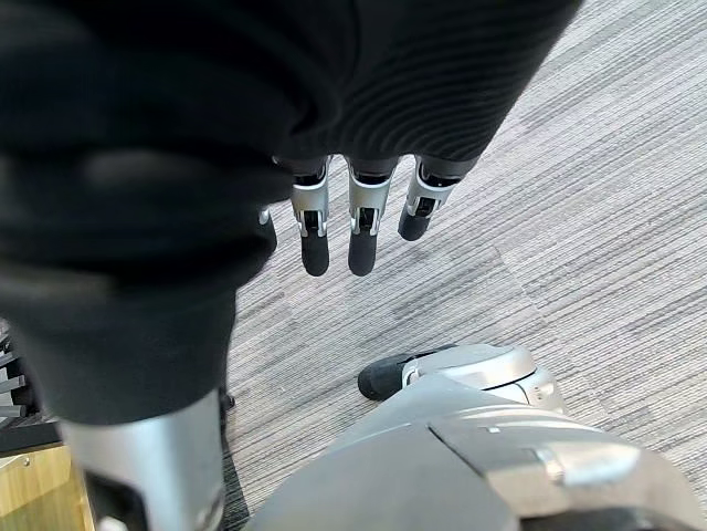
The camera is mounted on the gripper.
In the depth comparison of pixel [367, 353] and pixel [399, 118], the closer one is pixel [399, 118].
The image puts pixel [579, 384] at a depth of 463 mm.
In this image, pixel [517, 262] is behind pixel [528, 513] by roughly 432 mm.
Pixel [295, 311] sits 635 mm from the camera.
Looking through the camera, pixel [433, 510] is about 85 mm away.
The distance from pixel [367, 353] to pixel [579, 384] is 309 mm.
